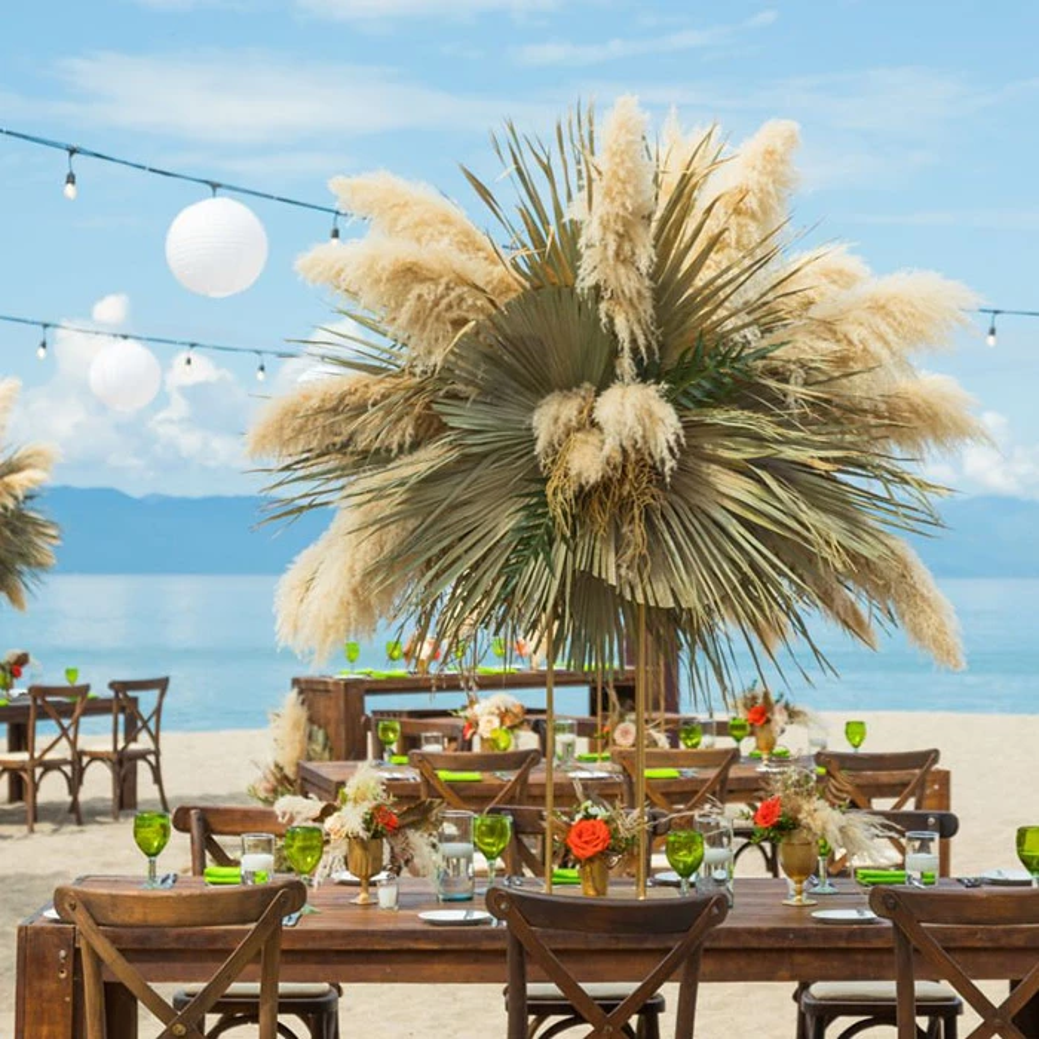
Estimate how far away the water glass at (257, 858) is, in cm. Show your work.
Edges: (257, 833), (257, 884)
True span ~ 10.9 cm
Span in pixels = 884 - 833 = 51 px
Focal length ~ 1870 px
Distance = focal length * true span / span in pixels = 1870 * 10.9 / 51 = 399.7 cm
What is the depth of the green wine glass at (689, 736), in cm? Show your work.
Edges: (691, 720), (691, 749)
True span ~ 12.1 cm
Span in pixels = 749 - 720 = 29 px
Distance = focal length * true span / span in pixels = 1870 * 12.1 / 29 = 780.2 cm
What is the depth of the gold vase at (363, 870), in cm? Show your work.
Edges: (366, 839), (363, 906)
True span ~ 14.4 cm
Span in pixels = sqrt((366 - 363)**2 + (906 - 839)**2) = 67 px
Distance = focal length * true span / span in pixels = 1870 * 14.4 / 67 = 401.9 cm
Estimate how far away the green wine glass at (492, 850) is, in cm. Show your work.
Edges: (489, 811), (489, 888)
True span ~ 16.5 cm
Span in pixels = 888 - 811 = 77 px
Distance = focal length * true span / span in pixels = 1870 * 16.5 / 77 = 400.7 cm
